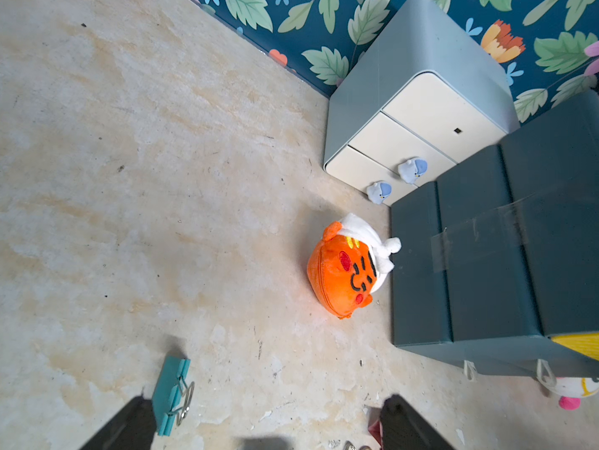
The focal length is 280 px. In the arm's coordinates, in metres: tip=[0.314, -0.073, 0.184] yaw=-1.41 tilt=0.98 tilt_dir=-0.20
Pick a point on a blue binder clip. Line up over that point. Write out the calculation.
Blue binder clip: pixel (172, 390)
Going straight down, the gripper lands at: (182, 395)
Offset right in the picture ≈ -0.010 m
Offset up in the picture ≈ 0.004 m
Picture right, in the arm's axes = (cos(yaw), sin(yaw)) = (cos(-1.41), sin(-1.41)) = (0.160, -0.987)
Picture up, in the arm's axes = (-sin(yaw), cos(yaw)) = (0.987, 0.160)
Move = offset right · picture right + offset up · picture up = -0.010 · (0.160, -0.987) + 0.004 · (0.987, 0.160) = (0.002, 0.011) m
Goal = tip + move = (0.314, -0.073) + (0.002, 0.011) = (0.316, -0.062) m
Length of the move = √(0.002² + 0.011²) = 0.011 m
Lined up to begin with (within 0.02 m)? 0.011 < 0.02, so yes
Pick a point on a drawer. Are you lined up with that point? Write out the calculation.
Drawer: pixel (426, 106)
Going straight down, the gripper lands at: (182, 395)
Offset right in the picture ≈ 0.190 m
Offset up in the picture ≈ 0.254 m
Picture right, in the arm's axes = (cos(yaw), sin(yaw)) = (cos(-1.41), sin(-1.41)) = (0.160, -0.987)
Picture up, in the arm's axes = (-sin(yaw), cos(yaw)) = (0.987, 0.160)
Move = offset right · picture right + offset up · picture up = 0.190 · (0.160, -0.987) + 0.254 · (0.987, 0.160) = (0.281, -0.147) m
Goal = tip + move = (0.314, -0.073) + (0.281, -0.147) = (0.595, -0.220) m
Length of the move = √(0.281² + (-0.147)²) = 0.317 m
Lined up (within 0.02 m)? 0.317 ≥ 0.02, so no
